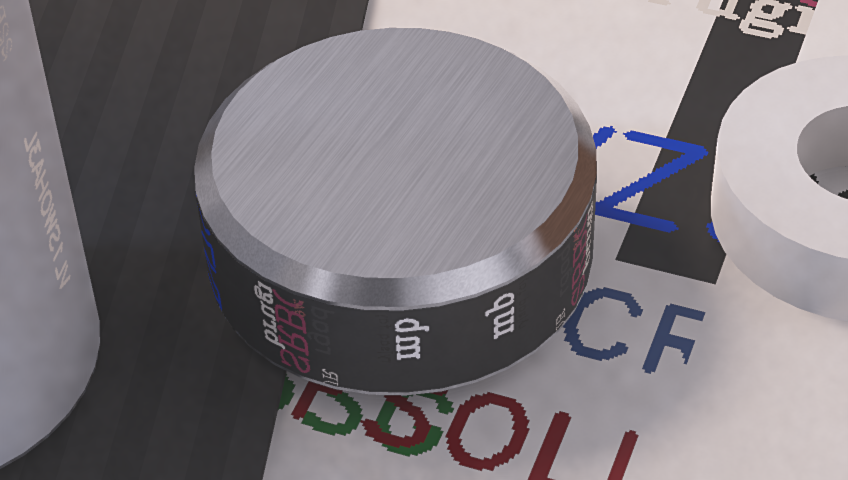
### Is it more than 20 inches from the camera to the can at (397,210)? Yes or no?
no

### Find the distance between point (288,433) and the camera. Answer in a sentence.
The estimated depth of point (288,433) from the camera is 15.6 inches.

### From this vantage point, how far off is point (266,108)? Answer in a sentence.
The scene depth at point (266,108) is 16.2 inches.

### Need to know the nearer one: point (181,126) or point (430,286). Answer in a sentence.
Out of point (181,126) and point (430,286), closest to the camera is point (430,286).

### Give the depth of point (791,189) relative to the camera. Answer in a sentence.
The camera's distance to point (791,189) comes out to 16.3 inches.

